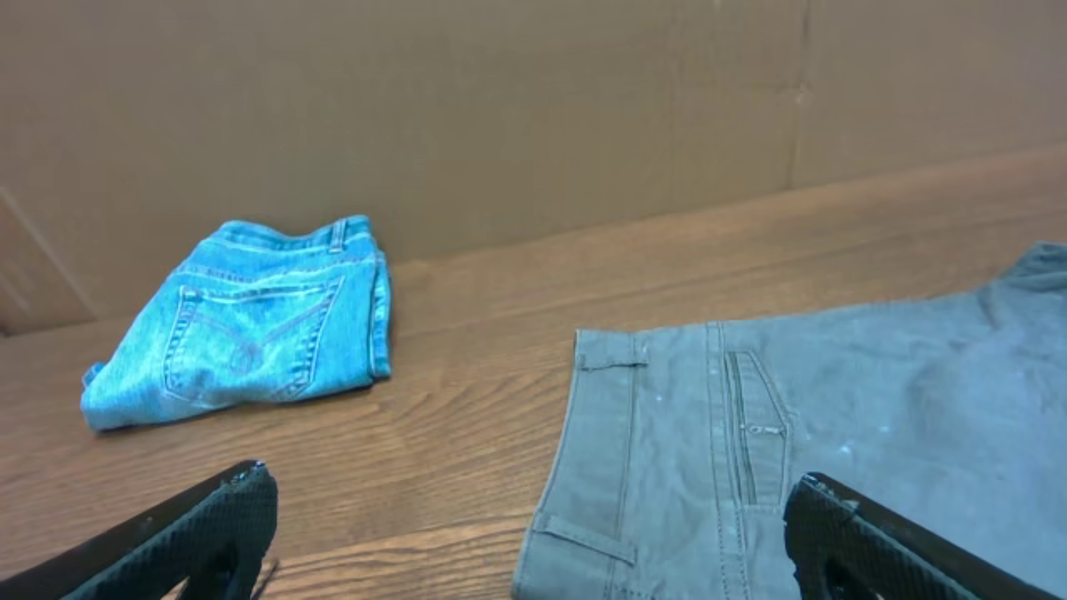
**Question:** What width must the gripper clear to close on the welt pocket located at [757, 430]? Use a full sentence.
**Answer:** From the image, the width of the welt pocket located at [757, 430] is estimated at 35mm.

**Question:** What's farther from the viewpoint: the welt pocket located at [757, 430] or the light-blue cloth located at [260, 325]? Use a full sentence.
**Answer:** Comparing the welt pocket located at [757, 430] with the light-blue cloth located at [260, 325], the object at greater depth is the light-blue cloth.

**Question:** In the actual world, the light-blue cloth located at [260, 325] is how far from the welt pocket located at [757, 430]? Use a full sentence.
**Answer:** distance from the light-blue cloth located at [260, 325] to the welt pocket located at [757, 430] is roughly 390mm

